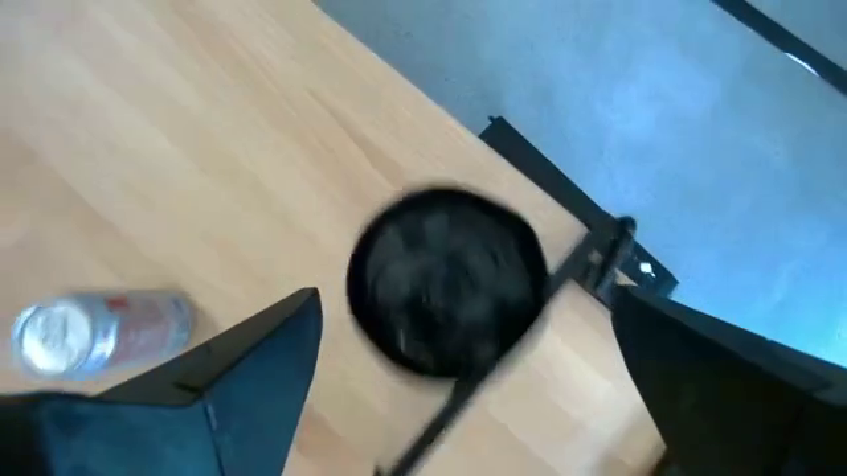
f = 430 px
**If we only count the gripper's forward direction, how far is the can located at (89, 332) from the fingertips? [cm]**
14.6 centimeters

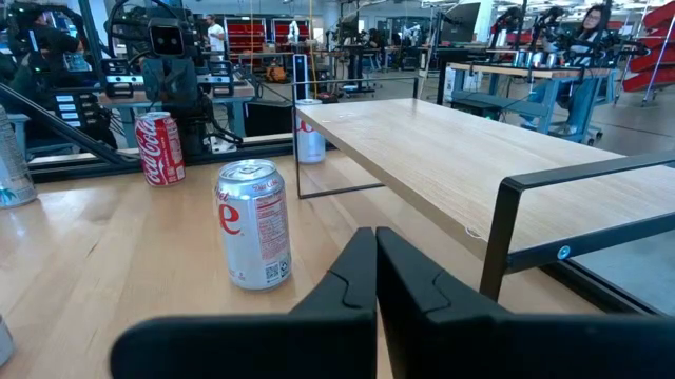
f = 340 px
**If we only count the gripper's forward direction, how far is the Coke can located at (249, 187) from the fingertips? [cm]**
18.5 centimeters

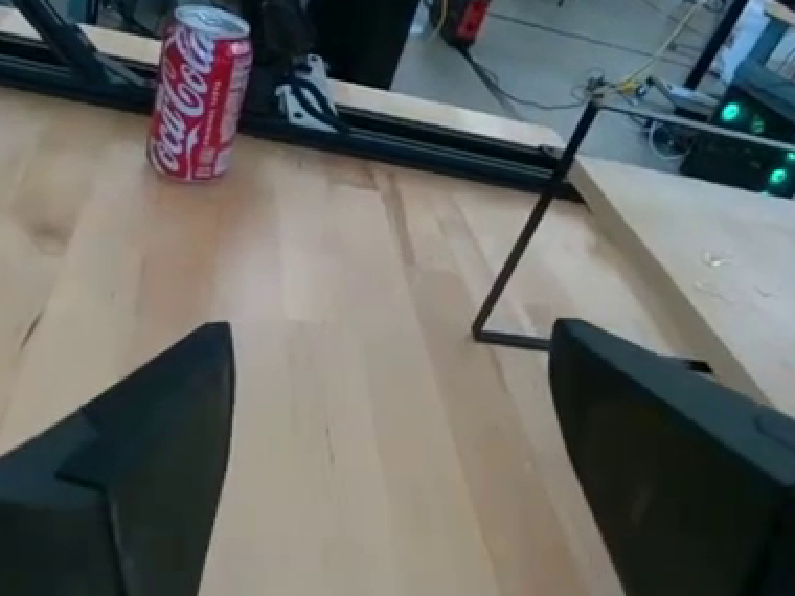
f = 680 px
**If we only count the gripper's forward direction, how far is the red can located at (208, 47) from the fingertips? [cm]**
40.7 centimeters

